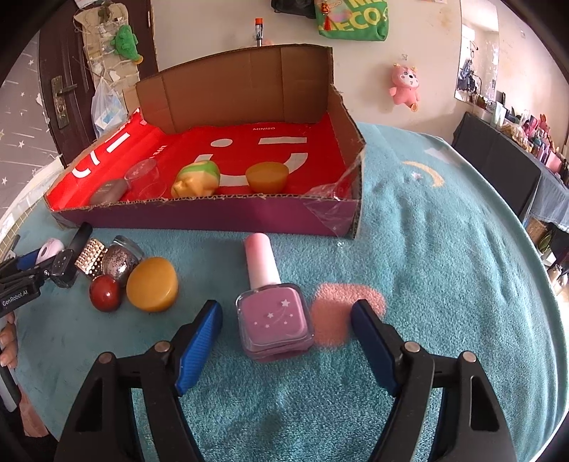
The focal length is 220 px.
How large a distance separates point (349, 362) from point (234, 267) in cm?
9.1

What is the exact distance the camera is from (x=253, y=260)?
128 millimetres

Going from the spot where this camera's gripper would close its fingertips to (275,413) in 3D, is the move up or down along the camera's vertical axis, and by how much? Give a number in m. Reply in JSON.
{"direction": "down", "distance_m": 0.042}

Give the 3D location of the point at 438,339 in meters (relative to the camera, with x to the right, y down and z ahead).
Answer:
(0.091, 0.055, 0.096)

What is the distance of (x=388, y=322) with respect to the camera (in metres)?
0.108

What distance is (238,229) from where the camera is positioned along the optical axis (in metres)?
0.157

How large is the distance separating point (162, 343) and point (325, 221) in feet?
0.368

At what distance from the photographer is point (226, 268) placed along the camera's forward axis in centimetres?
14.0

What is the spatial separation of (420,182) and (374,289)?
163 mm

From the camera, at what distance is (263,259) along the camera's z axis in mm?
126

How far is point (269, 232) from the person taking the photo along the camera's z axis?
15.9cm

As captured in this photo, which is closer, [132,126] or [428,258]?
[428,258]

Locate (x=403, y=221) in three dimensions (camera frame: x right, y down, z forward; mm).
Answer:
(100, -21, 164)

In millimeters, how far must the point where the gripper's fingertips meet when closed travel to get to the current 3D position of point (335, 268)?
39

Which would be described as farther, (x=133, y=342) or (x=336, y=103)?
(x=336, y=103)

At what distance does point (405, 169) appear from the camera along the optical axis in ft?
0.741

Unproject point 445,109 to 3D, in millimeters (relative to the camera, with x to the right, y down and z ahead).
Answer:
(896, -769, 783)

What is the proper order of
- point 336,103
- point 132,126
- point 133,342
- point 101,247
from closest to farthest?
point 133,342 → point 101,247 → point 336,103 → point 132,126

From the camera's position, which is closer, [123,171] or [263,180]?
[263,180]

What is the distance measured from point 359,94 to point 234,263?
3.844 feet

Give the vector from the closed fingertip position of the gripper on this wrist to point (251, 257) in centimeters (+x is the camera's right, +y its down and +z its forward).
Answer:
(-2.1, -3.0, 0.1)

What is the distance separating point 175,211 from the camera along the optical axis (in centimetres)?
13.6

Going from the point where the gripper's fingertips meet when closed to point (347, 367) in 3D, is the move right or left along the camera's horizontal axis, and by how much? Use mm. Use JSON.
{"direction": "right", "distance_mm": 30}

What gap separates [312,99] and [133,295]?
1.115ft

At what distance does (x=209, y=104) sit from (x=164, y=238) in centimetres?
27.5

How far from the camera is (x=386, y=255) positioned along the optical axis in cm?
14.0

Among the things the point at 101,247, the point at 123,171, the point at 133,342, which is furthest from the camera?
the point at 123,171
